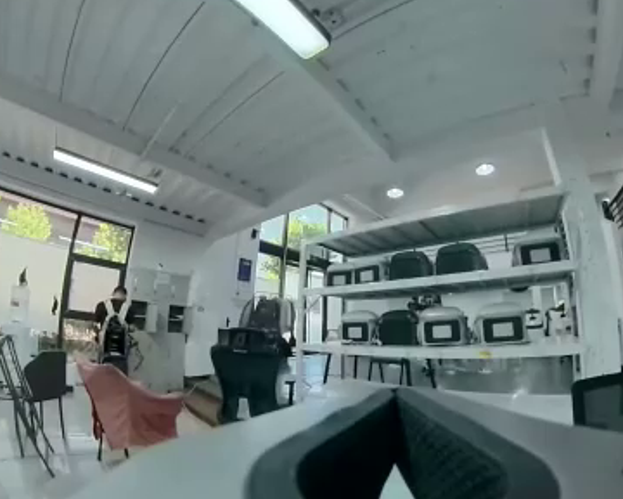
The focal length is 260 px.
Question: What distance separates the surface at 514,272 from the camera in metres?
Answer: Depth: 1.04 metres.

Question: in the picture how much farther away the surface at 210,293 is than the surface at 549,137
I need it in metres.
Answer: It's 3.52 metres deeper.

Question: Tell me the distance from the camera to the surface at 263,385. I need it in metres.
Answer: Roughly 1.83 metres from the viewpoint.

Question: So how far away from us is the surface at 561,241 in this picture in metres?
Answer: About 1.04 metres.

